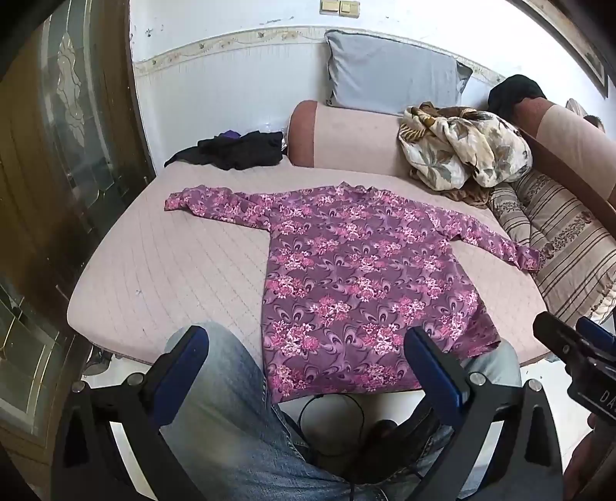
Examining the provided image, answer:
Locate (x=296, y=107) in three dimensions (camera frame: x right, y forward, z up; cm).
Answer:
(-4.6, 86.8, 65.1)

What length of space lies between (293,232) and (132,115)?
1139 mm

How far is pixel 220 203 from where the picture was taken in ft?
2.01

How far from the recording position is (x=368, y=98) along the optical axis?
770 mm

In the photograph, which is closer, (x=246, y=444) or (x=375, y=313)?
(x=246, y=444)

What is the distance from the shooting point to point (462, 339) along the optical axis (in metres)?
0.35

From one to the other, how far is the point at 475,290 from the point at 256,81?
1143 mm

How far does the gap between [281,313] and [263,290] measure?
6.4 cm

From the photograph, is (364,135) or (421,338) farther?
(364,135)

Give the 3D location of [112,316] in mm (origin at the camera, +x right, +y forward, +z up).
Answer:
(-407, 360, -121)

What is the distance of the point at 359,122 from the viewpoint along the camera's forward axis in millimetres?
770

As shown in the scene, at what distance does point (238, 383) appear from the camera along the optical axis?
0.874 ft

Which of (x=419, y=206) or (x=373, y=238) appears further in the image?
(x=419, y=206)

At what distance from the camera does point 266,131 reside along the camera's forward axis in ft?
3.33

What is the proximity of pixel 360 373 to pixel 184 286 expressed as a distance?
1.198ft

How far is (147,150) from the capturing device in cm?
98.8

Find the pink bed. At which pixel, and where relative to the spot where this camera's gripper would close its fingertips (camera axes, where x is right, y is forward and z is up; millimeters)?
(161, 278), offset (-309, 307, -6)

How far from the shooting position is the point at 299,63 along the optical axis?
776 millimetres
